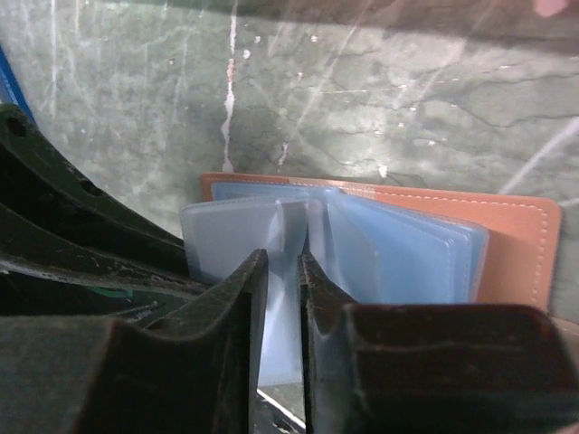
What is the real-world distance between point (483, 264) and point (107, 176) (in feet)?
0.840

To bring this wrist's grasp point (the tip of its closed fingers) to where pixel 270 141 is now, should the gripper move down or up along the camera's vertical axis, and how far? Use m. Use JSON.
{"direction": "up", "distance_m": 0.051}

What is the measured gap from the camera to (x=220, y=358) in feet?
0.227

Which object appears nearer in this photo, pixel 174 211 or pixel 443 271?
pixel 443 271

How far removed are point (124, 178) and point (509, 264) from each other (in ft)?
0.784

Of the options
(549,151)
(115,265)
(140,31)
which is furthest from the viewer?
(140,31)

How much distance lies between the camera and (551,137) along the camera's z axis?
0.341 feet

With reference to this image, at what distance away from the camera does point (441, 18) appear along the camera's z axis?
11.1 centimetres

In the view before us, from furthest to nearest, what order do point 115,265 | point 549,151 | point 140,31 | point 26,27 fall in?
point 26,27, point 140,31, point 115,265, point 549,151

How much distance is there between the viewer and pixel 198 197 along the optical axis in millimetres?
209

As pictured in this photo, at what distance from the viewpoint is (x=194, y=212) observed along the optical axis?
0.469ft

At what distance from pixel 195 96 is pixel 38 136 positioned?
0.076 m

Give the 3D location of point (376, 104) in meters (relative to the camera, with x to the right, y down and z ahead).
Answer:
(0.030, -0.041, 0.131)

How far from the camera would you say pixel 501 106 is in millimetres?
109

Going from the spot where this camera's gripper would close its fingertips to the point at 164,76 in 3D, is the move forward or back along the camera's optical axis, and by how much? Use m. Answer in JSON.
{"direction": "forward", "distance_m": 0.046}

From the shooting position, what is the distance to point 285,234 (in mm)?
149

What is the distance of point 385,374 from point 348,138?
0.397 ft

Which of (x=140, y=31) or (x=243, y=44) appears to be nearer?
(x=243, y=44)

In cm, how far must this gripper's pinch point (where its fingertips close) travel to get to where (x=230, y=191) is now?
5.6

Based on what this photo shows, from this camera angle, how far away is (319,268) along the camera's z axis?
12.1cm

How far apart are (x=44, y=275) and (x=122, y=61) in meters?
0.156

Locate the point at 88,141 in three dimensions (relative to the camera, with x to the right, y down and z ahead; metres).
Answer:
(-0.157, -0.055, 0.267)

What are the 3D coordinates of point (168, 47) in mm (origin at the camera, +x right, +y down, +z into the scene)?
(-67, -88, 186)

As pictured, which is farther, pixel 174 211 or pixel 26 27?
pixel 26 27

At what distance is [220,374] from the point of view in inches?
2.73

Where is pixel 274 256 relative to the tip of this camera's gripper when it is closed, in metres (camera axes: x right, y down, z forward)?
(-0.006, 0.001, 0.001)

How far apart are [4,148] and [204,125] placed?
0.289 ft
